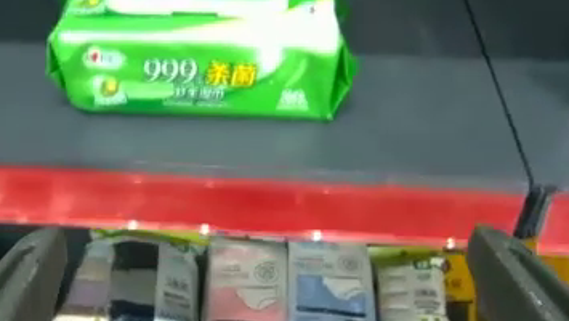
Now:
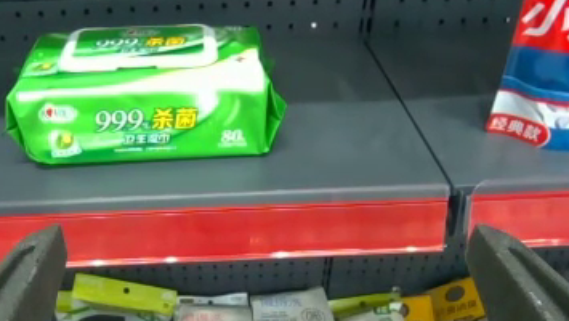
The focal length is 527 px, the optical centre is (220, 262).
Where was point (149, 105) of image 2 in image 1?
[205, 57]
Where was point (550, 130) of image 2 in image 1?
out of view
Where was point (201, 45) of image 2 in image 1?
out of view
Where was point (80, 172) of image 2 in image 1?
[124, 123]
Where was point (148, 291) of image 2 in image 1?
hidden
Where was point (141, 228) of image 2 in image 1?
[185, 197]
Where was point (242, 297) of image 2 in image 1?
[279, 236]
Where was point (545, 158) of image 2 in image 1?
out of view
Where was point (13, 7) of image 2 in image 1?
out of view
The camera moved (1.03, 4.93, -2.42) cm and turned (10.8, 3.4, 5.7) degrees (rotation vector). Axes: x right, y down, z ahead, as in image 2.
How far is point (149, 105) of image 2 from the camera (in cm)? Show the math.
In image 1: (205, 57)
Lens distortion: small
Without the rotation = (205, 57) rotated by (-10.8, -3.4, -5.7) degrees = (161, 168)
Shift in y = 168 - 105 = 63 px
Pixels from centre = 168 - 262 = -94 px
Depth = (focal length × move down - pixels from centre × move ahead) / shift = (527 × 4.93 - (-94) × (-2.42)) / 63 = (2598.11 - 227.48) / 63 = 2370.63 / 63 = 37.6 cm
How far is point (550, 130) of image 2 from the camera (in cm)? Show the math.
In image 1: out of view, so can't triangulate
Estimated depth ≈ 40.4 cm
